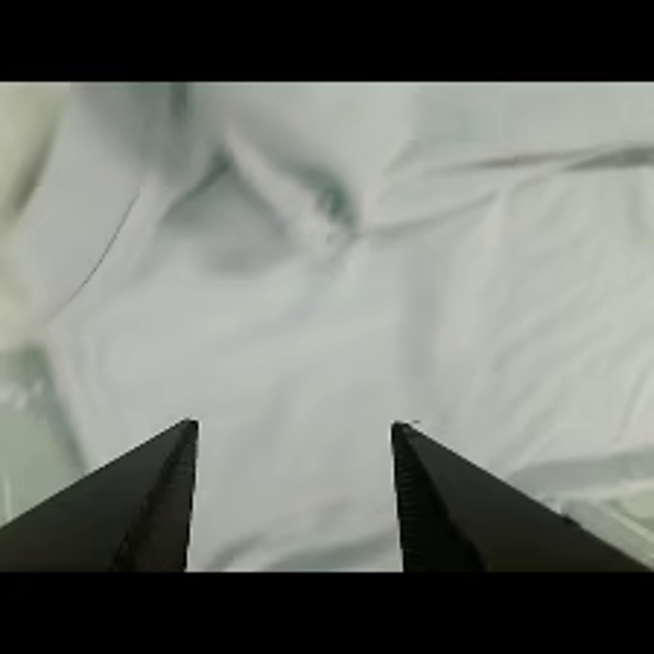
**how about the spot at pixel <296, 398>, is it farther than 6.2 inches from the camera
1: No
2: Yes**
2

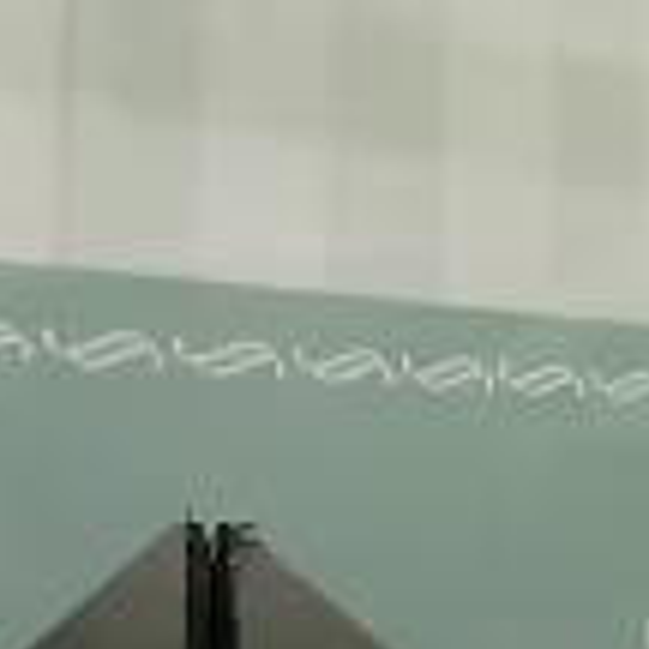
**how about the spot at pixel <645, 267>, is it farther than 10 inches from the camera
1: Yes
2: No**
1

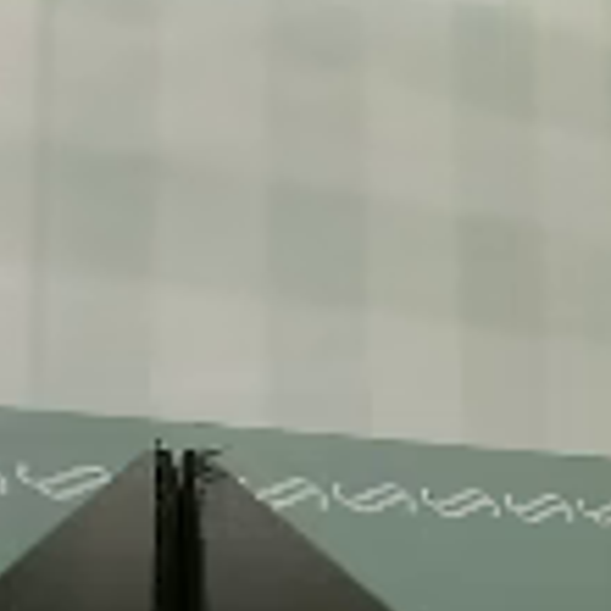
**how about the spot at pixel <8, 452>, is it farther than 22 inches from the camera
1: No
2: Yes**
1

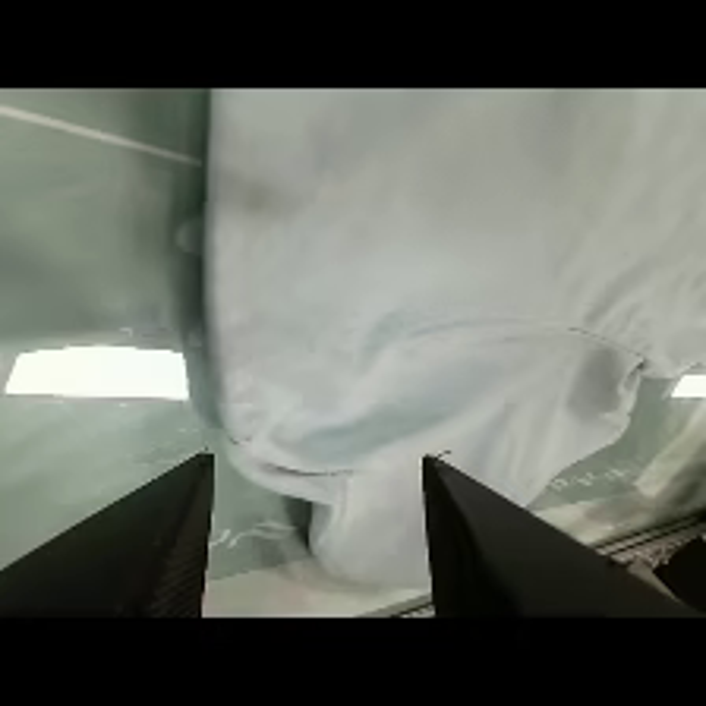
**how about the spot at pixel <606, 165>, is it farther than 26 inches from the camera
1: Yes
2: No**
2

